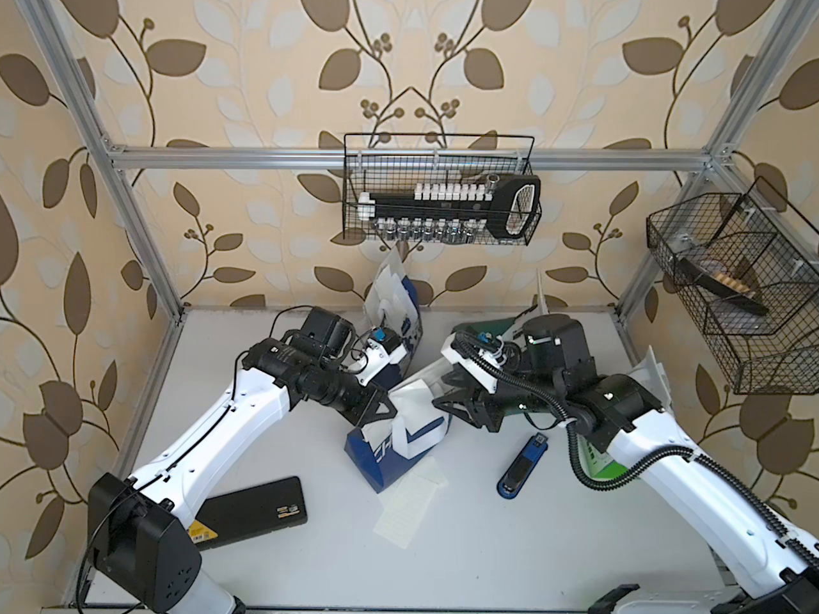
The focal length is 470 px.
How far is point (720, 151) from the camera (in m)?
0.901
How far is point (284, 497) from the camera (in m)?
0.894
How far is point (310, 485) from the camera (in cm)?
93.4
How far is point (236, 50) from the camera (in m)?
0.806
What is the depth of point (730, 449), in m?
0.899
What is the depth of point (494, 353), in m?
0.613
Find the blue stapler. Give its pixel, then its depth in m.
(517, 474), 0.939 m
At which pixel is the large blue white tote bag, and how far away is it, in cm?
(391, 292), 100.8 cm
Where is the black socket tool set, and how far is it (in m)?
(502, 205), 0.853 m
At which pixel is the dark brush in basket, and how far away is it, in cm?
(723, 286), 75.7 cm
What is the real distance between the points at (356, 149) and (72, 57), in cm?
51.3
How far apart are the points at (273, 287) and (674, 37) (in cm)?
93.9
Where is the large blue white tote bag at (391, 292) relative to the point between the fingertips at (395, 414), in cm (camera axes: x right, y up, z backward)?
0.5, 23.2, -24.3
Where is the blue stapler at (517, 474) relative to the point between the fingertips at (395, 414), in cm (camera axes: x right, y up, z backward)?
25.2, -14.2, -17.5
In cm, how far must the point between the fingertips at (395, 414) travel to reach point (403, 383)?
5.5
